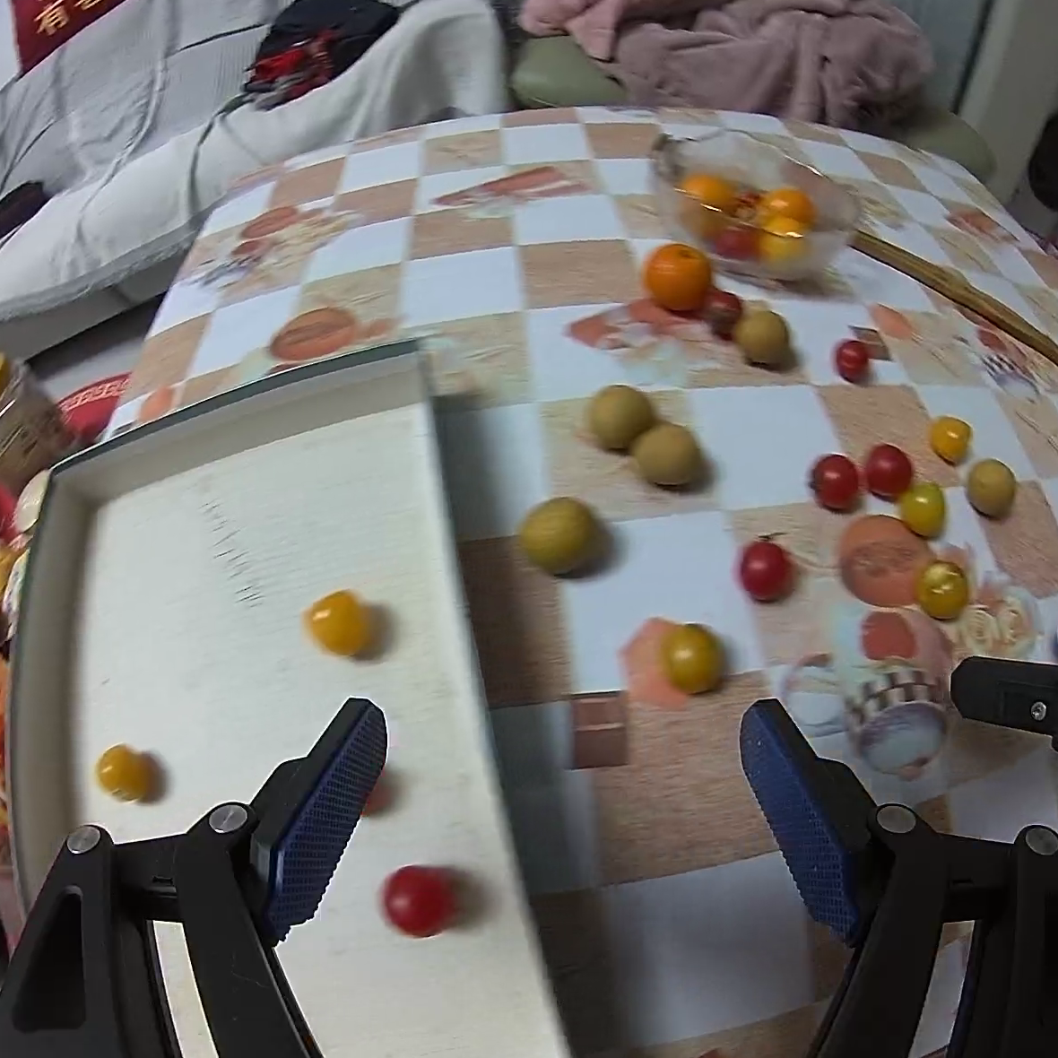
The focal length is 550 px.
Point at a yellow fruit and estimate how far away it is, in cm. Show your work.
Position in the image: (693, 659)
Opposite edges: (692, 624), (692, 693)
Span in pixels = 693 - 624 = 69 px
Actual span ≈ 2.2 cm
Depth = focal length × actual span / span in pixels = 550 × 2.2 / 69 = 17.5 cm
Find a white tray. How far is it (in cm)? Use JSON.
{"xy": [186, 546], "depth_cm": 20.1}
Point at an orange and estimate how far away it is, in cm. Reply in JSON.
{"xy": [679, 271], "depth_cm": 23.5}
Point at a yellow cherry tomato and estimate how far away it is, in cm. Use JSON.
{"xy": [340, 623], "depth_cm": 16.8}
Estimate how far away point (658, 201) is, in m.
0.26
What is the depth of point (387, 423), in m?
0.23
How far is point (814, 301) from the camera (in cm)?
26.5
